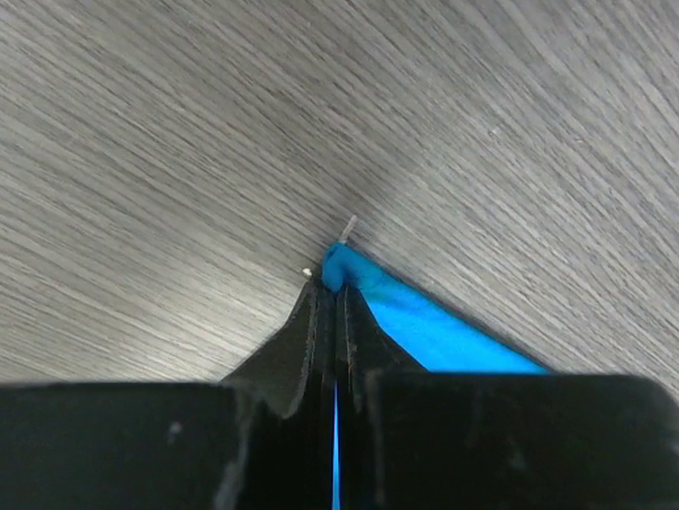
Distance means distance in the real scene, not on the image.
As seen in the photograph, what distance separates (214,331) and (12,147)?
0.074 meters

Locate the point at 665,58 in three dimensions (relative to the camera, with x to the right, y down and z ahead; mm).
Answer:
(75, -45, 114)

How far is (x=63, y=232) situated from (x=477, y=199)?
10.9cm

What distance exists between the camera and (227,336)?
0.161 m

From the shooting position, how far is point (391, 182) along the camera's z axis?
0.428 ft

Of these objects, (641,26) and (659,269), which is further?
(659,269)

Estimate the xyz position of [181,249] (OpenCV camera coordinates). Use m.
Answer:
(-0.043, -0.001, 0.139)

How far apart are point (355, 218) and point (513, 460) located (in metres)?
0.107

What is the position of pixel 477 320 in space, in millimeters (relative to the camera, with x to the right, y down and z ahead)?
(44, 21, 164)

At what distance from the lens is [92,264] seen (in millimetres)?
141

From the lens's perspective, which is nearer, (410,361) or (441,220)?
(410,361)

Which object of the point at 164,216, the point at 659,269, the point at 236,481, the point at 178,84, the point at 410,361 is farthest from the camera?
the point at 659,269

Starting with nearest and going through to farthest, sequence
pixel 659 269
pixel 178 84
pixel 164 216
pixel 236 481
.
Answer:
pixel 236 481
pixel 178 84
pixel 164 216
pixel 659 269

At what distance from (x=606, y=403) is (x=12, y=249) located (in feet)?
0.480

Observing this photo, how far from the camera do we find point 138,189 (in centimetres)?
12.7

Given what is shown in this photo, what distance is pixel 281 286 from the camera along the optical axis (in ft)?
0.492

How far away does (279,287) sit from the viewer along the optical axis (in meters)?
0.150

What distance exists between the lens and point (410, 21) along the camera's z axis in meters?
0.106

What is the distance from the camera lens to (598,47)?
4.40 inches

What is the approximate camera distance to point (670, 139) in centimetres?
12.7

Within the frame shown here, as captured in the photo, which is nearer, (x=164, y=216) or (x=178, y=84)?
(x=178, y=84)

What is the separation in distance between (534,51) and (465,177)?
3.4cm

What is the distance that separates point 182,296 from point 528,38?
0.113 metres
